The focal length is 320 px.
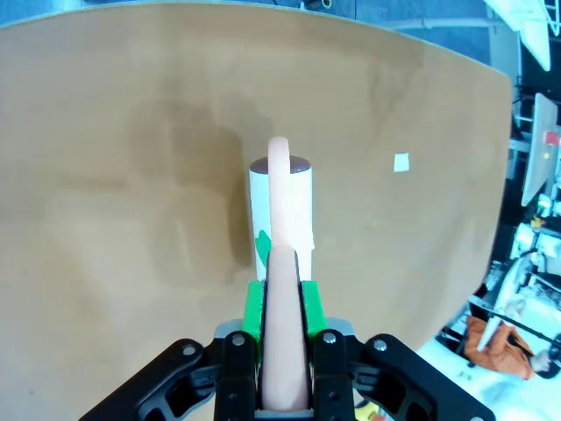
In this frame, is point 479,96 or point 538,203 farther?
point 538,203

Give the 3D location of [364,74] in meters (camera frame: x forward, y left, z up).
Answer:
(0.287, -0.084, 0.140)

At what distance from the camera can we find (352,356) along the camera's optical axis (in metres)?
0.098

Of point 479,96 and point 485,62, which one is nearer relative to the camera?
point 479,96

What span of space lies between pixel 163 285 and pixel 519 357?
2.381 metres

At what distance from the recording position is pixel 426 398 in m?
0.073

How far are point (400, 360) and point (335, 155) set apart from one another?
0.229m

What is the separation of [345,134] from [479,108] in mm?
377

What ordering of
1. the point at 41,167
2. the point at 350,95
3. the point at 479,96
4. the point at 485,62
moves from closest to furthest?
the point at 41,167 → the point at 350,95 → the point at 479,96 → the point at 485,62

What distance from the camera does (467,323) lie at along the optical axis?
6.602 feet

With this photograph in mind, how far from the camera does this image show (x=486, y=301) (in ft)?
5.390

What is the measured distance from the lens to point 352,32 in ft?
0.865

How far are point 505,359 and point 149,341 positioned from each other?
7.647ft

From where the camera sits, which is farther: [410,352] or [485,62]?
[485,62]

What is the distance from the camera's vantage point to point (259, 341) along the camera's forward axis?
0.105 meters

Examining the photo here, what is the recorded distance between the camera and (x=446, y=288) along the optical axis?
1.941ft

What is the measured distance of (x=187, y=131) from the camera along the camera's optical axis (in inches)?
8.08

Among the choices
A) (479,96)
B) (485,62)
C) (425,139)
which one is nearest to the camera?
(425,139)

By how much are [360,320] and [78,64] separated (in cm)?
41.8

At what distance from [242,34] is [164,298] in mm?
207

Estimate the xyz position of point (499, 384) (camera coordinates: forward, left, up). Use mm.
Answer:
(638, -606, -467)

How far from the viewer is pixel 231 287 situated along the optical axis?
264 mm

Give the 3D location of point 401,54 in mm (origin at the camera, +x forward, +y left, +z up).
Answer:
(313, -138, 183)
